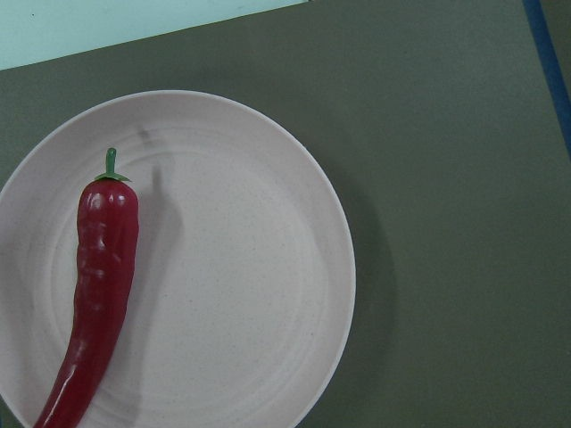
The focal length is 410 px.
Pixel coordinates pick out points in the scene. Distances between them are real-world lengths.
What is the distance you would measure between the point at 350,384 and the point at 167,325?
0.118 m

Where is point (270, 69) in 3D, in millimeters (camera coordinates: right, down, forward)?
(-10, -101, 283)

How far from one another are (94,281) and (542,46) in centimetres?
32.1

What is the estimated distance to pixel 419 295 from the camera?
10.11 inches

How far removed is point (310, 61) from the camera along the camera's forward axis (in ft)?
0.926

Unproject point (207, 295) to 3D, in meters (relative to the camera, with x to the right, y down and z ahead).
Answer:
(-0.049, 0.049, 0.259)

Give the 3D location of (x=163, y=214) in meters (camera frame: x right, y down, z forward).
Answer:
(-0.079, -0.001, 0.269)

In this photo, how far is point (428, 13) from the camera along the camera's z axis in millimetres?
282

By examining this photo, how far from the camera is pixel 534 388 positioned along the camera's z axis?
0.805ft

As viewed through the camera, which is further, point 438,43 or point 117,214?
point 438,43

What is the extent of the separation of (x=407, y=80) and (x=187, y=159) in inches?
6.07

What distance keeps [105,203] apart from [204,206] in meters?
0.059

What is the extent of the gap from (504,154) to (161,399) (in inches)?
10.34

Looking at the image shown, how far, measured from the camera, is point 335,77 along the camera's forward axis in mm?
280

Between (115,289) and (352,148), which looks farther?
(352,148)

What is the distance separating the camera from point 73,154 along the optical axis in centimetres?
26.1

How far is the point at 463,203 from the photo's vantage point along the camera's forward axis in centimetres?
26.3

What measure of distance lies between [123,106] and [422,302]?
0.723 ft

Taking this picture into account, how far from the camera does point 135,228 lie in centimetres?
25.2

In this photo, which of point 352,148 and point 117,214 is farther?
point 352,148

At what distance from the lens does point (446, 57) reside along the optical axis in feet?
0.908
